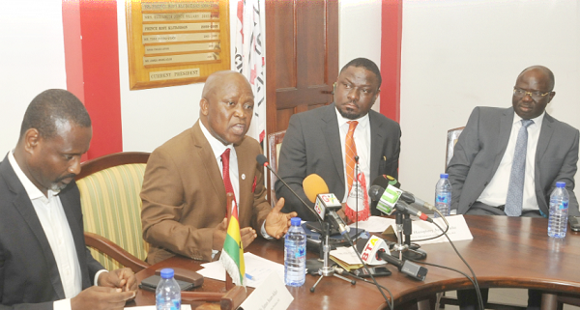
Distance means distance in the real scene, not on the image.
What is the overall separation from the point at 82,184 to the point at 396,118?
4.17 m

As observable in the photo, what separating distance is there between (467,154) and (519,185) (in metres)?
0.38

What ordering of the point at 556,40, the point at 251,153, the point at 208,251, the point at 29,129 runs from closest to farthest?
1. the point at 29,129
2. the point at 208,251
3. the point at 251,153
4. the point at 556,40

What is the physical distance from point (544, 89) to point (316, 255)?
208 cm

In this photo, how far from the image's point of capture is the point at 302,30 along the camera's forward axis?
205 inches

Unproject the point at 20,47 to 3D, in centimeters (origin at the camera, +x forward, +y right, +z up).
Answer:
(296, -146, 58)

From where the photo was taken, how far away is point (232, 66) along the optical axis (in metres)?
4.38

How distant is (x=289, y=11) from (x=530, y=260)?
341 centimetres

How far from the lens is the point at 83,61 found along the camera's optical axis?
10.5 ft

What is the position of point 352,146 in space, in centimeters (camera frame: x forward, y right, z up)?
(340, 39, 5)

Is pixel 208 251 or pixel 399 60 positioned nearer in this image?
pixel 208 251

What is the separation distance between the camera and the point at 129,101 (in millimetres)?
3641

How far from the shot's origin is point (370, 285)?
2.01m

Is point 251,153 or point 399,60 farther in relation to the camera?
point 399,60

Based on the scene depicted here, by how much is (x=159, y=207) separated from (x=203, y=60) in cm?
203

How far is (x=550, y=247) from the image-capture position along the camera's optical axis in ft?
8.22

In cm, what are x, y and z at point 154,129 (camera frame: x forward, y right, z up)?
(386, -96, 18)

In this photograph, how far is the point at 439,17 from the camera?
570 centimetres

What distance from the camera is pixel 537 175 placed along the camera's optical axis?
11.3 ft

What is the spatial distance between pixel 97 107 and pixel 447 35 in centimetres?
376

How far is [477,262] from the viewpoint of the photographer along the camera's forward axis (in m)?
2.30

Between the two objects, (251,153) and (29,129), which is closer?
(29,129)

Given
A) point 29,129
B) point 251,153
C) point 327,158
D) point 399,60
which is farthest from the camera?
point 399,60
